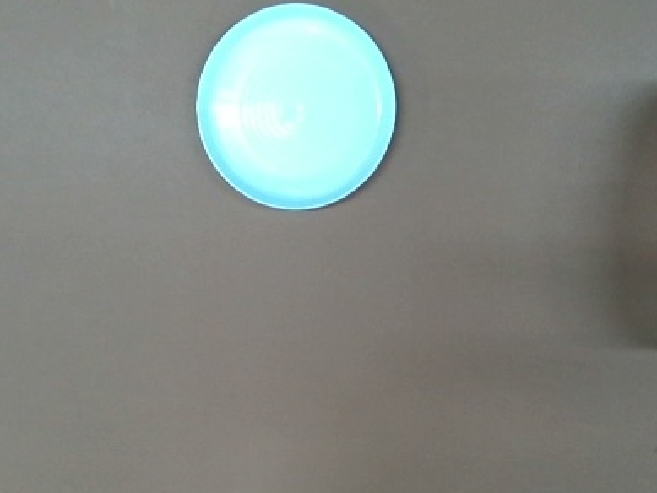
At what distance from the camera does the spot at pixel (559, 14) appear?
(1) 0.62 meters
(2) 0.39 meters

(1)

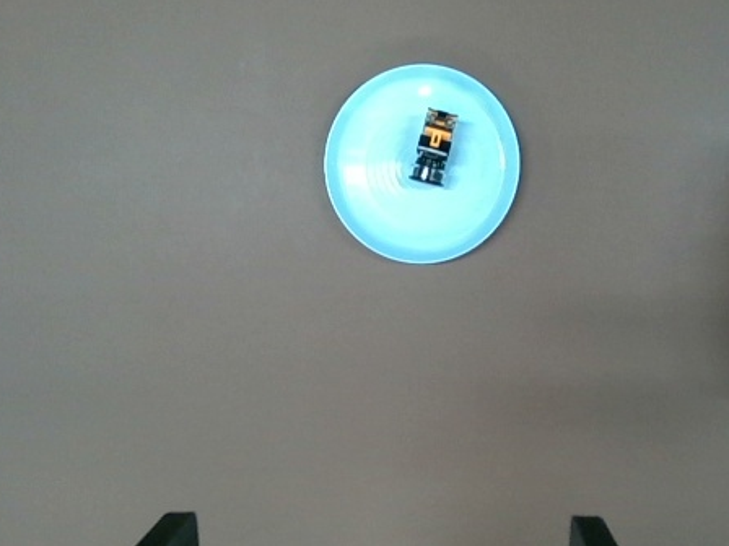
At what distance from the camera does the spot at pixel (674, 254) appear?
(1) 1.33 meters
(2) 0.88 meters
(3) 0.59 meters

(3)

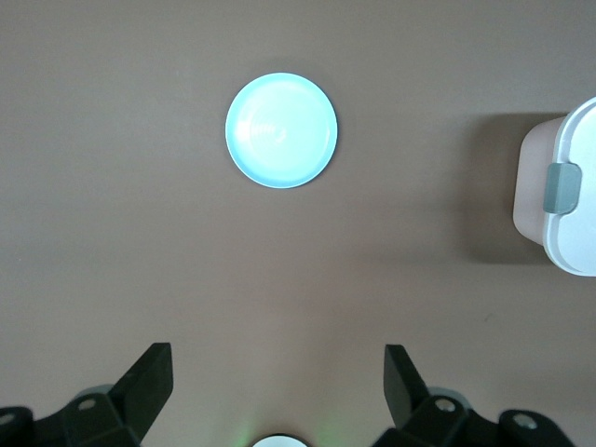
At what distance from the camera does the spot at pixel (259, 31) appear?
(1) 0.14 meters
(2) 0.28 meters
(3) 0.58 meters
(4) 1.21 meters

(3)

